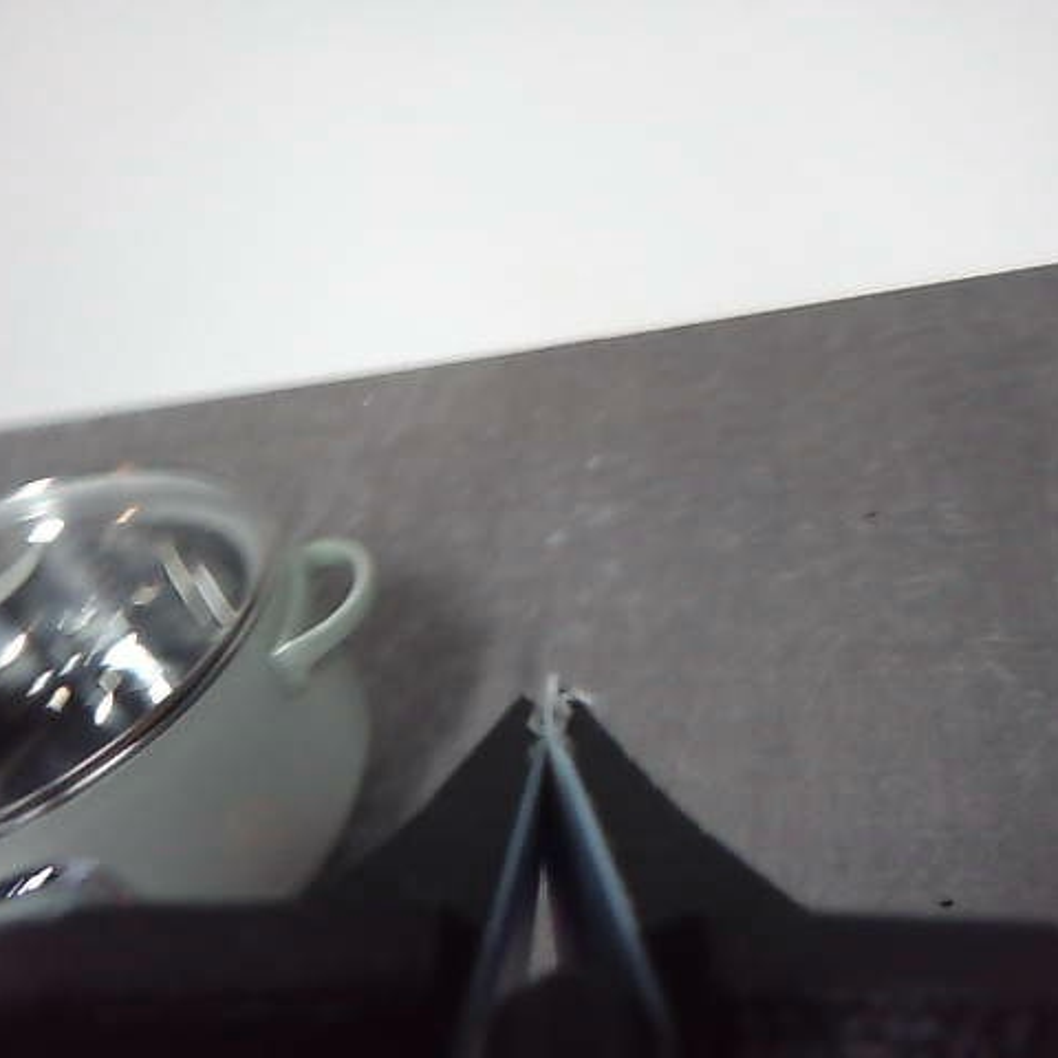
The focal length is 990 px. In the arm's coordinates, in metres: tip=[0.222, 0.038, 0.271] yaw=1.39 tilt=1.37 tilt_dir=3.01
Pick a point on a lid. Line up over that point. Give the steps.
Lid: at (27, 629)
Spot straight below the gripper: below the picture
Offset right in the picture ≈ -0.288 m
Offset up in the picture ≈ 0.274 m
Picture right, in the arm's axes = (cos(yaw), sin(yaw)) = (cos(1.39), sin(1.39)) = (0.180, 0.984)
Picture up, in the arm's axes = (-sin(yaw), cos(yaw)) = (-0.984, 0.180)
Move = offset right × picture right + offset up × picture up = -0.288 × (0.180, 0.984) + 0.274 × (-0.984, 0.180) = (-0.321, -0.234) m
Goal = tip + move = (0.222, 0.038) + (-0.321, -0.234) = (-0.099, -0.196) m
Length of the move = √((-0.321)² + (-0.234)²) = 0.397 m
Already lined up (within 0.02 m)? 0.397 ≥ 0.02, so no
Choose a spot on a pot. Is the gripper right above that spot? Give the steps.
Pot: at (102, 699)
Spot straight below the gripper: below the picture
Offset right in the picture ≈ -0.270 m
Offset up in the picture ≈ 0.271 m
Picture right, in the arm's axes = (cos(yaw), sin(yaw)) = (cos(1.39), sin(1.39)) = (0.180, 0.984)
Picture up, in the arm's axes = (-sin(yaw), cos(yaw)) = (-0.984, 0.180)
Move = offset right × picture right + offset up × picture up = -0.270 × (0.180, 0.984) + 0.271 × (-0.984, 0.180) = (-0.315, -0.217) m
Goal = tip + move = (0.222, 0.038) + (-0.315, -0.217) = (-0.093, -0.179) m
Length of the move = √((-0.315)² + (-0.217)²) = 0.383 m
Lined up (within 0.02 m)? 0.383 ≥ 0.02, so no
